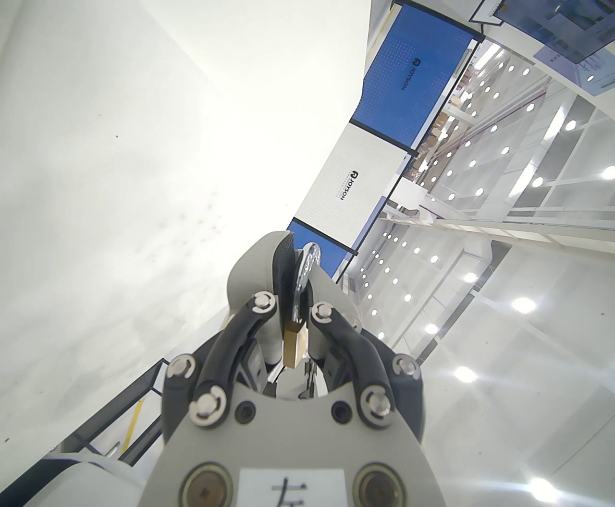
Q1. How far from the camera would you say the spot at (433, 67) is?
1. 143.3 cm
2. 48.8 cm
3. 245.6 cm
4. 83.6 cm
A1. 3

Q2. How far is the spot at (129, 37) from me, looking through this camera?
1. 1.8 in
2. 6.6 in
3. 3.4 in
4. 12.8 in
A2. 3

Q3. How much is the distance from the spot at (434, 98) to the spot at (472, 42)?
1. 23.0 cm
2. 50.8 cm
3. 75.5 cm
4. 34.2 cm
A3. 3

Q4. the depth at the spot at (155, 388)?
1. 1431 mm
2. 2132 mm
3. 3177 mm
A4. 2

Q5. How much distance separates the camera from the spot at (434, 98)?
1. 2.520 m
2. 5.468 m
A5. 1

